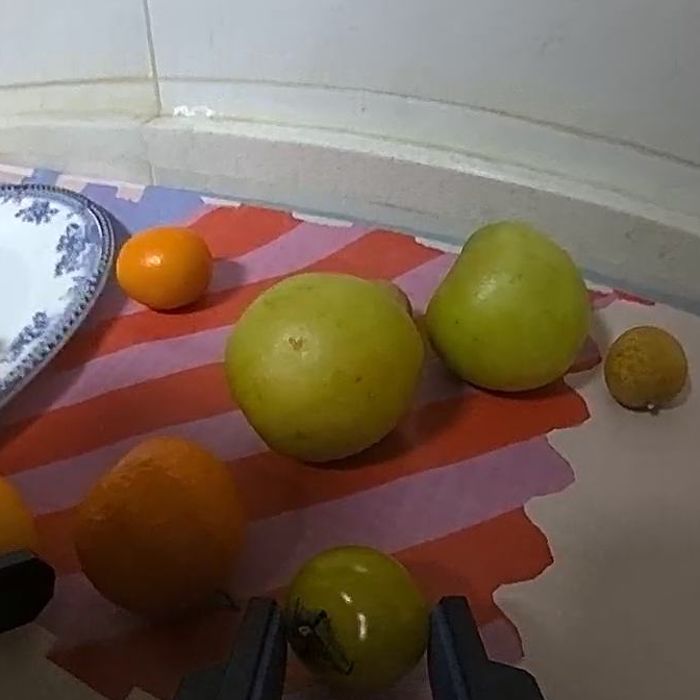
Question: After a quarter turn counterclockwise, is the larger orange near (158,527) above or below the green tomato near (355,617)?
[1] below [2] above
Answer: 1

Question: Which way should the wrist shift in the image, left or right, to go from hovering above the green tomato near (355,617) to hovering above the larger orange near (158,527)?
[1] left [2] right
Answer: 1

